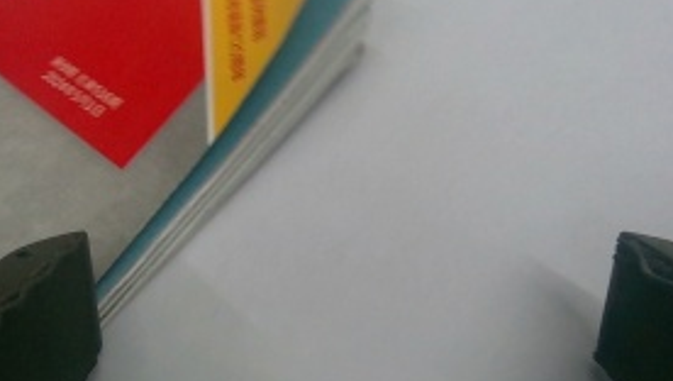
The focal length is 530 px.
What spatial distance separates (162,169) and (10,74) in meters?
0.043

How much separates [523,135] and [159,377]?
0.090 meters

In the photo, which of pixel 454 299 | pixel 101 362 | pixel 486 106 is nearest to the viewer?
pixel 101 362

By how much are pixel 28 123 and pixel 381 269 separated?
80mm

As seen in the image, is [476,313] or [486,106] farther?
[486,106]

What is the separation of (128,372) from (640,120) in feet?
0.391

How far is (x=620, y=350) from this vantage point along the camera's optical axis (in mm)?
80

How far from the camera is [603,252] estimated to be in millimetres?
109

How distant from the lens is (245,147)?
108 millimetres

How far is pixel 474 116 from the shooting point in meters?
0.121

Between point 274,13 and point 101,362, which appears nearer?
point 101,362

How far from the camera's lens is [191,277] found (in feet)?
0.322

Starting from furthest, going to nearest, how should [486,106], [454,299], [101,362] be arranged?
1. [486,106]
2. [454,299]
3. [101,362]

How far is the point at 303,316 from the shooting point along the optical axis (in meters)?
0.097

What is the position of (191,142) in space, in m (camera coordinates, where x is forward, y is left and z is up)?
(0.110, 0.030, 0.010)

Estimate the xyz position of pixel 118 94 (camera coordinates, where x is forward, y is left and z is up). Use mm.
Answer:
(113, 48, 21)

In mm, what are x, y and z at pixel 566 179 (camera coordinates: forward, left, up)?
(116, -48, 2)

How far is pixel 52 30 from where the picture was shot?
12.0 cm

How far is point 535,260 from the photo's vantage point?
10.6cm

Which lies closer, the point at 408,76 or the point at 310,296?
the point at 310,296

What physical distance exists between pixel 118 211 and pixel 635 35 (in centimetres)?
12.8

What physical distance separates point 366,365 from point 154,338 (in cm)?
3.8

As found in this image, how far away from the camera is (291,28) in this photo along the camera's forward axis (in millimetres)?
117
